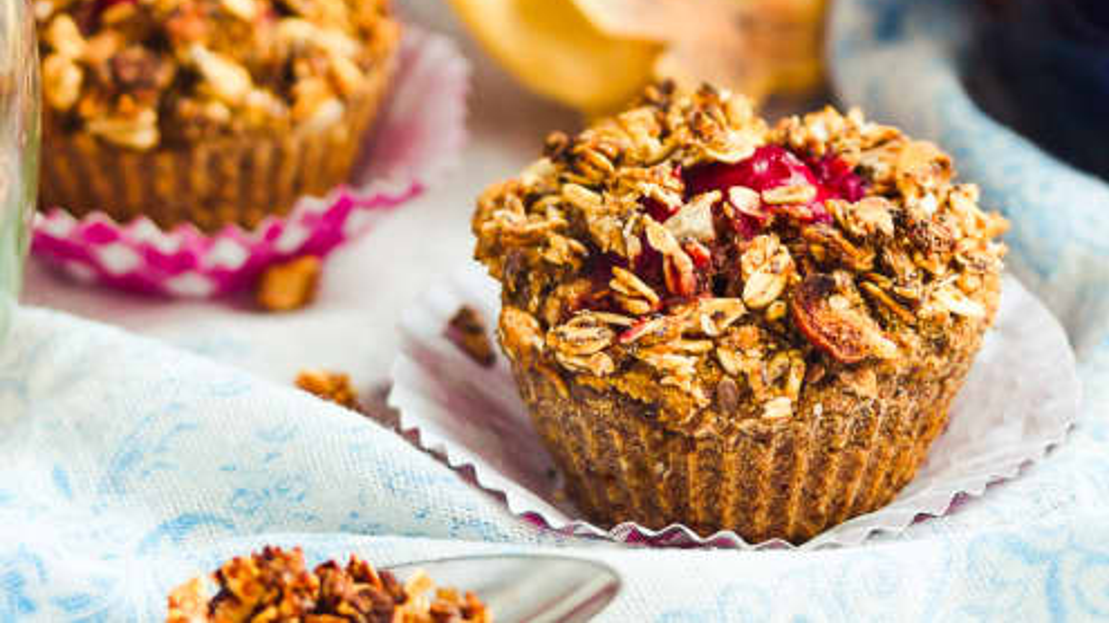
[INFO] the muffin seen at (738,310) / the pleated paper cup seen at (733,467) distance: 2.1 cm
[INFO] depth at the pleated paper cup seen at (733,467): 27.4 cm
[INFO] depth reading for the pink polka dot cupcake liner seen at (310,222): 34.7 cm
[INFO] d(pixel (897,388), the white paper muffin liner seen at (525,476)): 5.6 cm
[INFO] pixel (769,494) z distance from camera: 28.0 cm
